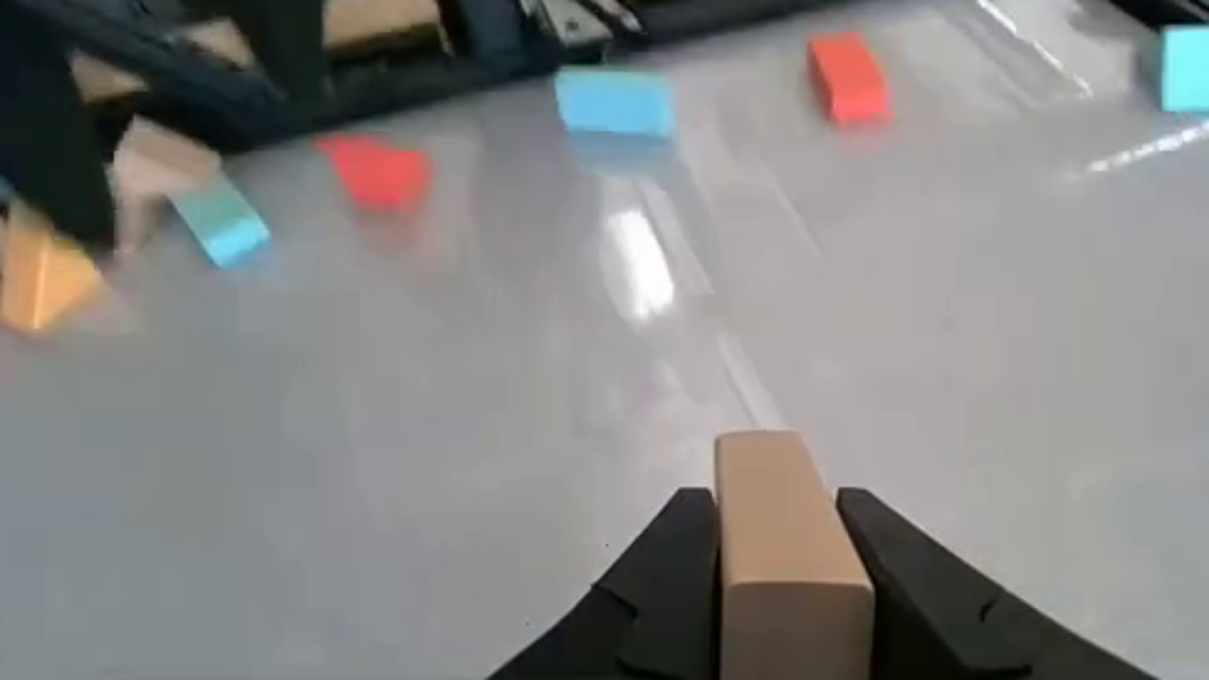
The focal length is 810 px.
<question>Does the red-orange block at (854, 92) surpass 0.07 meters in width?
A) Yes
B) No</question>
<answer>B) No</answer>
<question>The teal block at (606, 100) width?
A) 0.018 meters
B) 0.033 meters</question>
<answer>B) 0.033 meters</answer>
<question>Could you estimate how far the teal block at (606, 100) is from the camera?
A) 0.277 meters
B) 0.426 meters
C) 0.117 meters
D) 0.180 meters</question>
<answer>B) 0.426 meters</answer>
